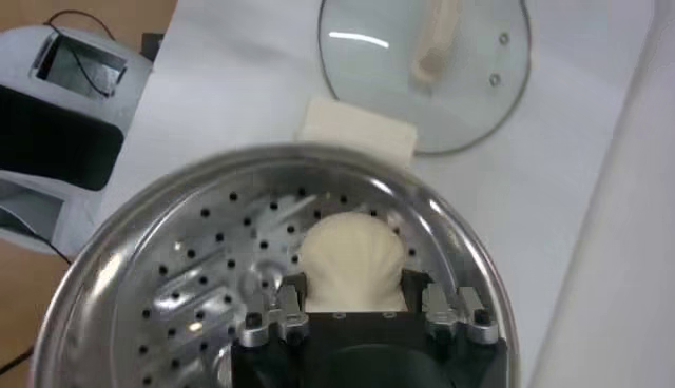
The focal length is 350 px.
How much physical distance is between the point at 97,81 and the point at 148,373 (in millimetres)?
937

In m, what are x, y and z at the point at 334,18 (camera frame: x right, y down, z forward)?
(-0.007, -0.227, 0.432)

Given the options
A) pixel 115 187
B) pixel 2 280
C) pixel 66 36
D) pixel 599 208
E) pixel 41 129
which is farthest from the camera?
pixel 2 280

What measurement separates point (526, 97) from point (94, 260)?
512 mm

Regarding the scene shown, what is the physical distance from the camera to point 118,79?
906 millimetres

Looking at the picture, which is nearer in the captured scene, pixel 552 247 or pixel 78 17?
pixel 552 247

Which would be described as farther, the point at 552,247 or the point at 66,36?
the point at 66,36

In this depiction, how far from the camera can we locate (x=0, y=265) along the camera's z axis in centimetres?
106.0

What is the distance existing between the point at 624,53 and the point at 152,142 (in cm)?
64.2

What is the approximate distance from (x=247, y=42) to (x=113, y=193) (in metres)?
0.241

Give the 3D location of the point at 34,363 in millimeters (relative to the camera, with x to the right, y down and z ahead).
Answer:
(-177, 94, 199)

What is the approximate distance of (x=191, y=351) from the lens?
28.2cm

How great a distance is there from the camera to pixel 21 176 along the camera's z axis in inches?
33.01

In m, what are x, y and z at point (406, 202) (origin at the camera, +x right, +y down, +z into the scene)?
(0.050, 0.002, 0.262)

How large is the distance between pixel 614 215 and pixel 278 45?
1.576 feet

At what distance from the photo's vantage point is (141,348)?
265mm

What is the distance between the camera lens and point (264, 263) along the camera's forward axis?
0.951 feet

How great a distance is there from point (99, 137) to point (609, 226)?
102.2 cm

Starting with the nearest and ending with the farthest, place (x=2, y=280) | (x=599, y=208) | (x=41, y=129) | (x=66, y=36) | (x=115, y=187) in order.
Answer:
(x=115, y=187)
(x=599, y=208)
(x=41, y=129)
(x=66, y=36)
(x=2, y=280)

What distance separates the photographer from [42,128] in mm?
726

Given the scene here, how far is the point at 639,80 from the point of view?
0.481 metres

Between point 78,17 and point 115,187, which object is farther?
point 78,17

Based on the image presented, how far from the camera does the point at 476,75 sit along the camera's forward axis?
454 millimetres
